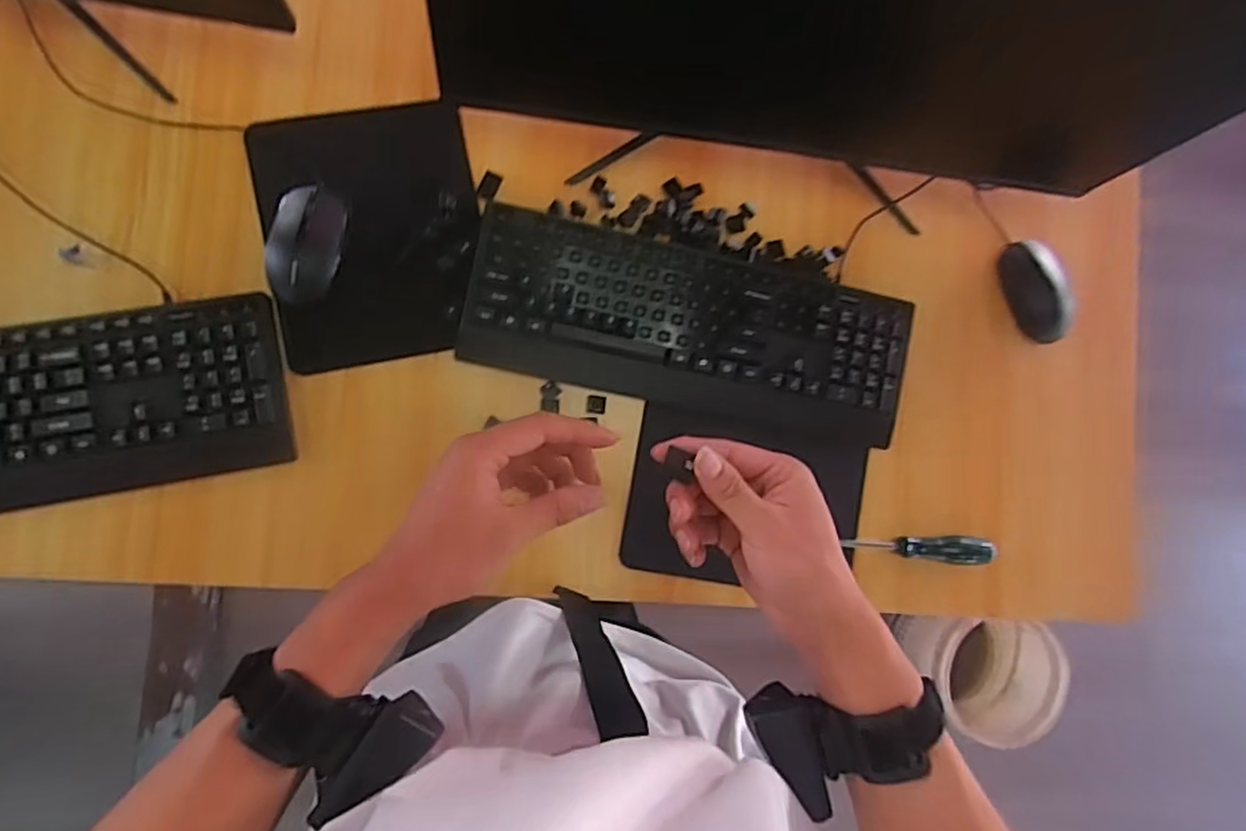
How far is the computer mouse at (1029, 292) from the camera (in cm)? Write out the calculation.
Opposite edges: (1020, 240), (1052, 343)
True size: about 11.3 cm
Apparent size = sqrt((1052 - 1020)^2 + (343 - 240)^2) = 108 px
Focal length: about 700 px
Depth = focal length * true size / apparent size = 700 * 11.3 / 108 = 73.2 cm
